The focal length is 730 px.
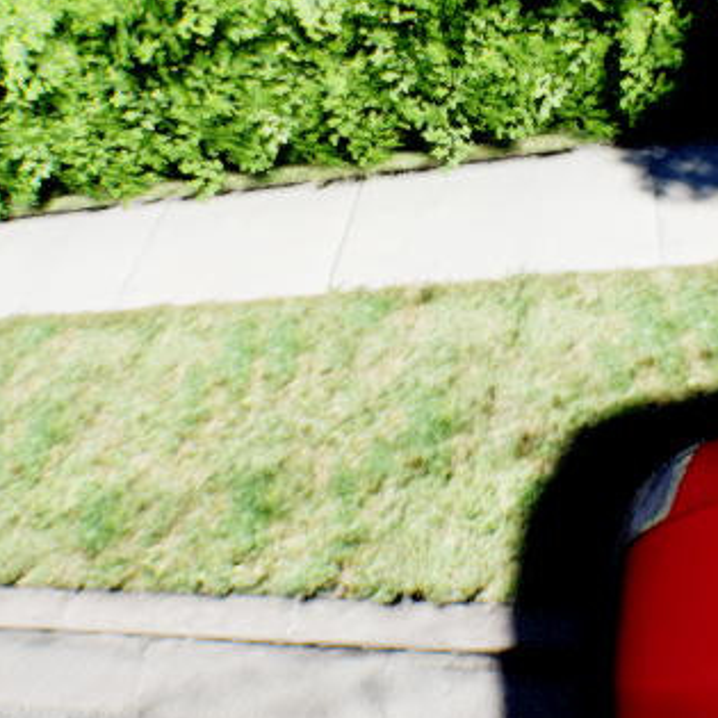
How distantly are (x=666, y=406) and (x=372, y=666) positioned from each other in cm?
190

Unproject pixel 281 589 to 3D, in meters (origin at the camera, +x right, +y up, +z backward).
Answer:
(-0.34, -1.11, -4.03)

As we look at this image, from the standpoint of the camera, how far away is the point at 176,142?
237 inches

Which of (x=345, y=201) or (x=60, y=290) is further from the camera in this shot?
(x=60, y=290)

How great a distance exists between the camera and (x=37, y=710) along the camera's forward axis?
14.3 ft

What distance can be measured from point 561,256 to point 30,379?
3824 mm

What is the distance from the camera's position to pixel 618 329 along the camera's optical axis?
13.2 ft

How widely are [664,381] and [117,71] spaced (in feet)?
14.9

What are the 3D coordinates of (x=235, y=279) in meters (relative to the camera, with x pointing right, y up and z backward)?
(-0.86, 0.62, -5.54)

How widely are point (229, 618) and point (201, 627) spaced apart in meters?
0.15

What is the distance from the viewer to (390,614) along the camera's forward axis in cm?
373

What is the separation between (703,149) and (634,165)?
0.47m

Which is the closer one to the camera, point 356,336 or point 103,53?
point 356,336

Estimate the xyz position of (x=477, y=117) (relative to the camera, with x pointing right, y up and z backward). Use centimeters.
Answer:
(88, 181, -518)

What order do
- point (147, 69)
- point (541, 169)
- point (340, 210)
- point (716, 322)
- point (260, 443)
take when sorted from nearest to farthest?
point (716, 322) → point (260, 443) → point (541, 169) → point (340, 210) → point (147, 69)

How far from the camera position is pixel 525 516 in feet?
12.1

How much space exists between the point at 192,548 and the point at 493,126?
130 inches

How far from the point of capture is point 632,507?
2.91 meters

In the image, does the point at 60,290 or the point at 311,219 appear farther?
the point at 60,290

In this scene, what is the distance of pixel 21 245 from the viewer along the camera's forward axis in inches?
269

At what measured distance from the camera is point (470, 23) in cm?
429

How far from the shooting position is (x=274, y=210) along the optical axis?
230 inches

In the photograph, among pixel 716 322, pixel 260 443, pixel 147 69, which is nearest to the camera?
pixel 716 322
